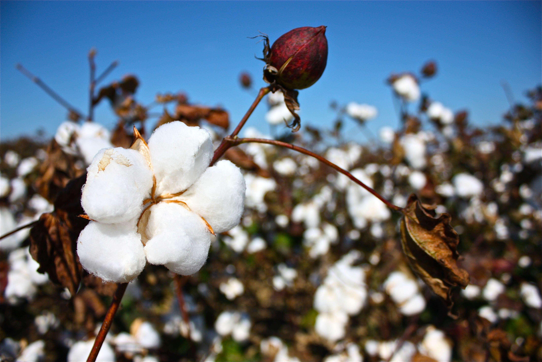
Of the withered leaf at (60, 237) and the white cotton fiber at (116, 185), the camera is farther from the withered leaf.
Measured across, the white cotton fiber at (116, 185) comes to 3.4 centimeters.
The width of the reddish brown stem at (315, 156) is 0.2 centimeters.
